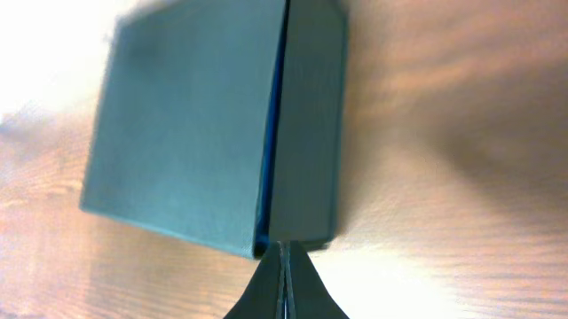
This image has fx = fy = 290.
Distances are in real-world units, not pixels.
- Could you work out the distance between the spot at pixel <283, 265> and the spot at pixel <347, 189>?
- Around 0.139 meters, point to point.
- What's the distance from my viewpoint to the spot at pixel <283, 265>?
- Looks like 0.076 meters.
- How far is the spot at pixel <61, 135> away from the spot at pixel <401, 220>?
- Best guess: 0.570 meters.
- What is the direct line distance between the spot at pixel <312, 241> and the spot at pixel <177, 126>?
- Around 0.112 meters, point to point.
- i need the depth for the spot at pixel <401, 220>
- I'd say 0.184 meters.
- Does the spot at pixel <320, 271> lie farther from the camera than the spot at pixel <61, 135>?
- No
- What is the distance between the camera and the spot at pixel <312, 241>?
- Estimated at 0.182 meters.
